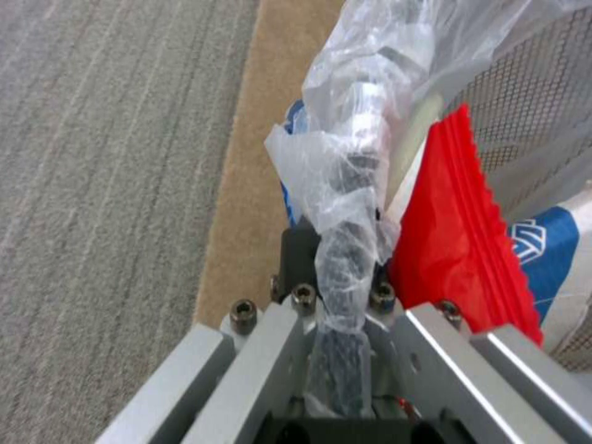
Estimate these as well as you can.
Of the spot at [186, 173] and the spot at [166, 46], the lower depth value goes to the spot at [186, 173].
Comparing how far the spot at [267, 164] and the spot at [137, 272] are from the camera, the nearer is the spot at [137, 272].
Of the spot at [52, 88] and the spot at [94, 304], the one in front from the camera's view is the spot at [94, 304].
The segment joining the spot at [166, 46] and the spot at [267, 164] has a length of 30.3 centimeters.
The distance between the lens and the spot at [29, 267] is 43.4 centimeters.
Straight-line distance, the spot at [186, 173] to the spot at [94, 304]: 20.6 centimeters.
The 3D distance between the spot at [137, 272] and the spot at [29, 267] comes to 15.0 centimeters.
